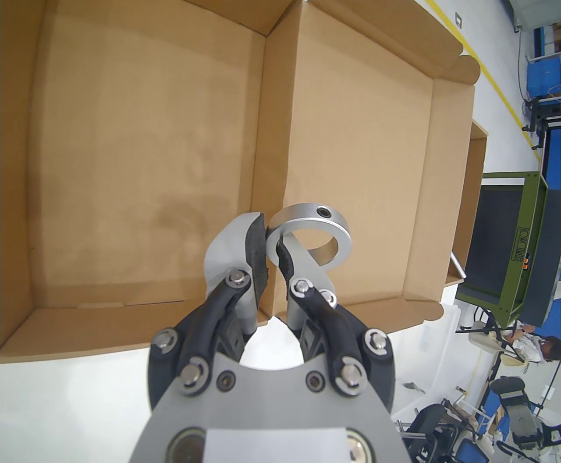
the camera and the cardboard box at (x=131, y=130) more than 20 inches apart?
No.
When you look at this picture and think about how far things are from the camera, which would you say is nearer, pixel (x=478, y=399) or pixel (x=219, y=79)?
pixel (x=219, y=79)
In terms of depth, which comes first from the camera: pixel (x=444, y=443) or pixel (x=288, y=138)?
pixel (x=288, y=138)
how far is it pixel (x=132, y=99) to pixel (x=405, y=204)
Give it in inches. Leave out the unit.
13.0
